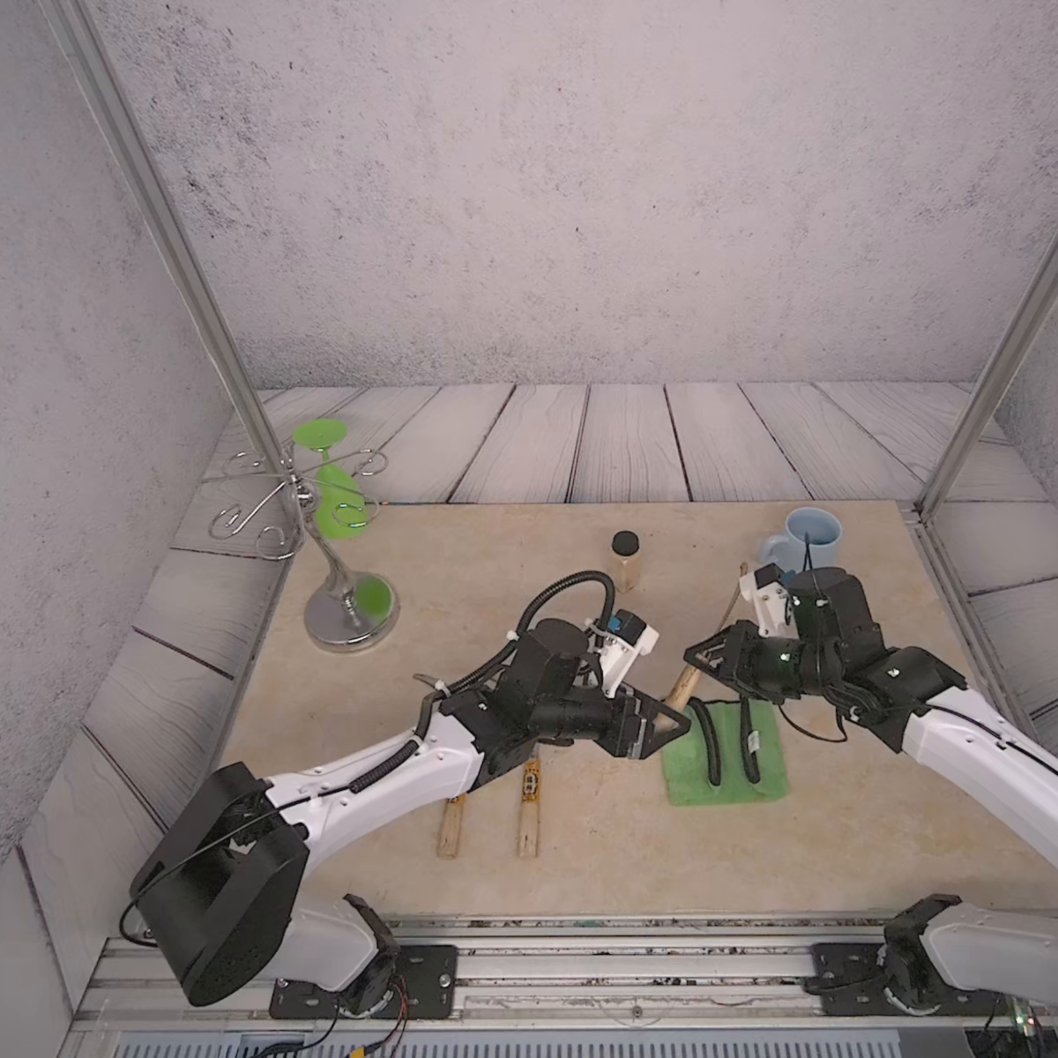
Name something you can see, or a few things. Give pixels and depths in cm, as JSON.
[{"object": "small jar black lid", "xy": [625, 542], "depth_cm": 105.5}, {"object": "silver metal glass rack", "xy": [346, 610], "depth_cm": 107.0}]
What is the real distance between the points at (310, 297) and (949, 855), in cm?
114.9
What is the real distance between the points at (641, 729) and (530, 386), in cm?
62.1
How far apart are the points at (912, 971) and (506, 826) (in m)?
0.472
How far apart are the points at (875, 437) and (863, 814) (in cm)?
63.5
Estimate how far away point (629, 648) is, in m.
0.718
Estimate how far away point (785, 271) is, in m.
0.942
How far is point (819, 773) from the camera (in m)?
0.906
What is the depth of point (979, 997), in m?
0.731
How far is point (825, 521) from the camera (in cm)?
111.2
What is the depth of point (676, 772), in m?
0.887
